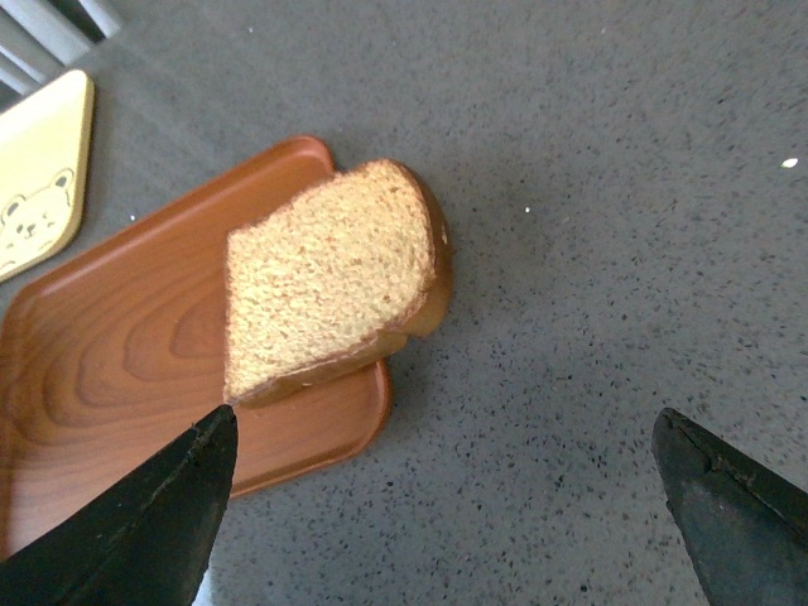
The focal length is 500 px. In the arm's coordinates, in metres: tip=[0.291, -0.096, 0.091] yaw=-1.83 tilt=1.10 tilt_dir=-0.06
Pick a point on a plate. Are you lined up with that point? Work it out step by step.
Plate: pixel (114, 340)
Spot straight below the gripper: (541, 522)
Error right in the picture ≈ -0.283 m
Error up in the picture ≈ 0.130 m
Picture right, in the arm's axes = (cos(yaw), sin(yaw)) = (cos(-1.83), sin(-1.83)) = (-0.256, -0.967)
Picture up, in the arm's axes = (-sin(yaw), cos(yaw)) = (0.967, -0.256)
Move = error right × picture right + error up × picture up = -0.283 × (-0.256, -0.967) + 0.130 × (0.967, -0.256) = (0.198, 0.240) m
Target = tip + move = (0.291, -0.096) + (0.198, 0.240) = (0.489, 0.144) m
Distance to move = √(0.198² + 0.240²) = 0.311 m
Lined up (within 0.02 m)? 0.311 ≥ 0.02, so no
